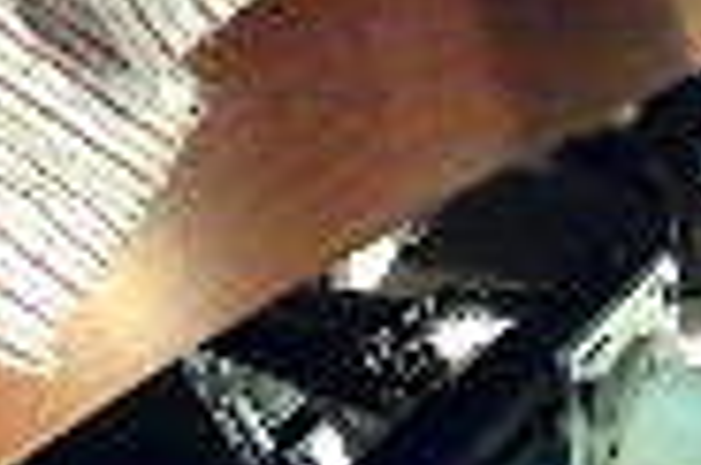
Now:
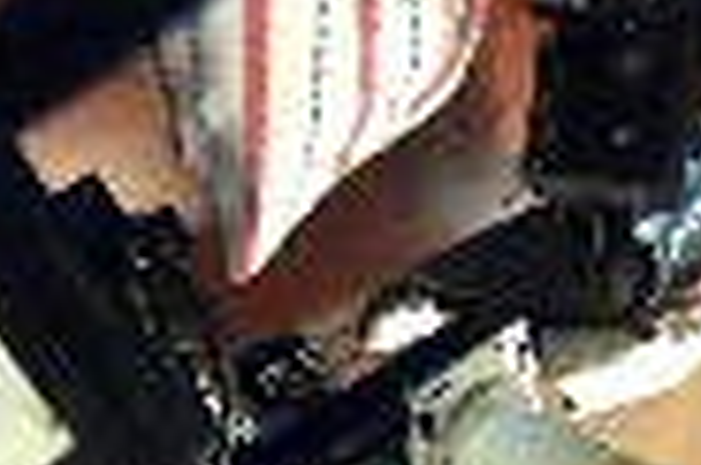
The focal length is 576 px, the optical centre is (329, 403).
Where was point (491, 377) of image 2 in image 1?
[647, 329]
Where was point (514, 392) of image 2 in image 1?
[670, 347]
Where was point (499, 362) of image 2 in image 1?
[651, 311]
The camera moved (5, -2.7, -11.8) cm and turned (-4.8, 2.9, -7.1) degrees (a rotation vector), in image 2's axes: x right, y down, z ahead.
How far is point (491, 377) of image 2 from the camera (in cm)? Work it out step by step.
Match in image 1: (647, 329)
Lens distortion: too large to triangulate
Depth ≈ 43.1 cm
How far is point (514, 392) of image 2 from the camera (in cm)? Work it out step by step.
Match in image 1: (670, 347)
Lens distortion: too large to triangulate
Depth ≈ 43.8 cm
